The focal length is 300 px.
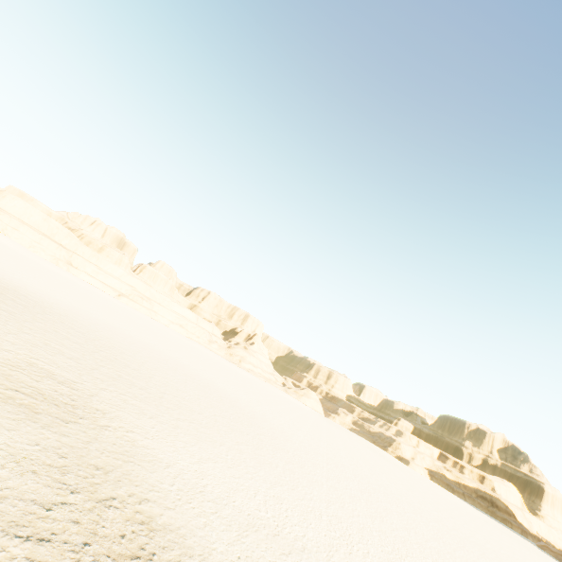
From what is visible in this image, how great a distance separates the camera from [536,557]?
44.0 metres

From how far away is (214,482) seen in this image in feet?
33.6

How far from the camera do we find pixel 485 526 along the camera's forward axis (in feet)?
153

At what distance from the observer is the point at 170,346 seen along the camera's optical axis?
147 ft

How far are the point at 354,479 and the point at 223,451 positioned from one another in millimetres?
16223

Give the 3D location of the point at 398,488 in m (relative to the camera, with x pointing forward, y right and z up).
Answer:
(33.60, 13.09, -23.24)

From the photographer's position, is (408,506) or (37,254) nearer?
(408,506)

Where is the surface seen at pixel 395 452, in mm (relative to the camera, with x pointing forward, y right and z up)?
(77855, 29332, -44521)

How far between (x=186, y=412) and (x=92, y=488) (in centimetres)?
1025

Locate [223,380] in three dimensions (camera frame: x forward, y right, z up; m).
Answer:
(40.35, -7.70, -13.46)

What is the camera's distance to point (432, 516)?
2847 centimetres

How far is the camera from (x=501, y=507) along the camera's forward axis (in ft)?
226

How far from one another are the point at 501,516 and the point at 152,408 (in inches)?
3540

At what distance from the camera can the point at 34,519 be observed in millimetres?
5133

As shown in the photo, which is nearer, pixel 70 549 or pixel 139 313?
pixel 70 549

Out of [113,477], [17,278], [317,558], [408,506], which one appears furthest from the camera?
[17,278]

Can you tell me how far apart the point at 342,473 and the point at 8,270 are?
36194mm

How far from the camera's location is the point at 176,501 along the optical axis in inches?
312

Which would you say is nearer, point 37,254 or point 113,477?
point 113,477

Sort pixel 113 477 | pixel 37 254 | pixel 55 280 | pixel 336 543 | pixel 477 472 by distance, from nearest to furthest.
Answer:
pixel 113 477, pixel 336 543, pixel 55 280, pixel 37 254, pixel 477 472

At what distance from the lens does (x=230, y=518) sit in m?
8.57

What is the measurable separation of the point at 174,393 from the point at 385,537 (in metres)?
13.7

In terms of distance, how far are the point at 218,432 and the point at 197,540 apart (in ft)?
31.0
